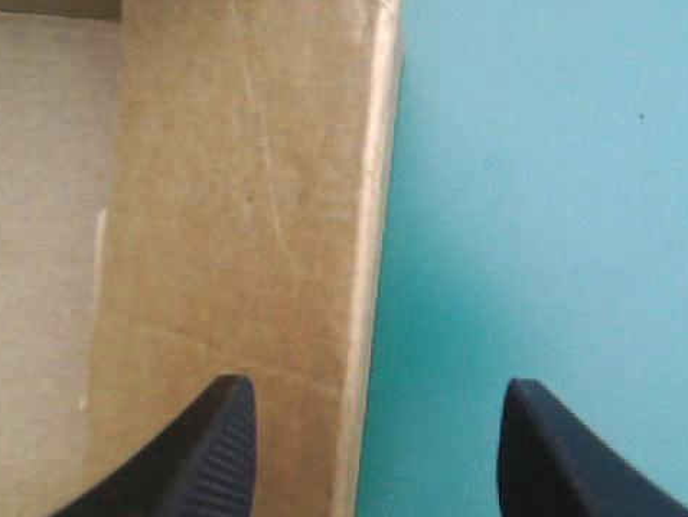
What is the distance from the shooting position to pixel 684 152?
22.6 centimetres

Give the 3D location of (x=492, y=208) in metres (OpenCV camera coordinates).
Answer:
(0.049, -0.016, 0.232)

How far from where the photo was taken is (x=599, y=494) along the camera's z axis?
83 mm

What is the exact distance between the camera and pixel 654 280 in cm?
22.9

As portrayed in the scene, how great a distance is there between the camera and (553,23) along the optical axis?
227mm

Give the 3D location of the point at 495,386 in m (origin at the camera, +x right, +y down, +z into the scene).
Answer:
(0.050, 0.042, 0.235)

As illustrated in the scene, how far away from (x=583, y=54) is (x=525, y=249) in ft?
0.215

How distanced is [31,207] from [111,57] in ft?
0.190

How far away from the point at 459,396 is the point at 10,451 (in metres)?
0.154

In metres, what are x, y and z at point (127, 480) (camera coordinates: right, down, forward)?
(-0.025, 0.026, 0.086)

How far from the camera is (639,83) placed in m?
0.226

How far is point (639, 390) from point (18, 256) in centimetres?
21.3

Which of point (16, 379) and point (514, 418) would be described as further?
point (16, 379)

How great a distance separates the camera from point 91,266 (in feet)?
0.806

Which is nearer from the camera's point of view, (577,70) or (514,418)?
(514,418)

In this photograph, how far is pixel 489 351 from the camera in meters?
0.235

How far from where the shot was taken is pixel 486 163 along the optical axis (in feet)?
0.758

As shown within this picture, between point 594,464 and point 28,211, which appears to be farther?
point 28,211

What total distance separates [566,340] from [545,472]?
0.145 meters

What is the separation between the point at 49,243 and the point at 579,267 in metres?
0.178

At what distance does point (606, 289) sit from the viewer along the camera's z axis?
23.1 cm
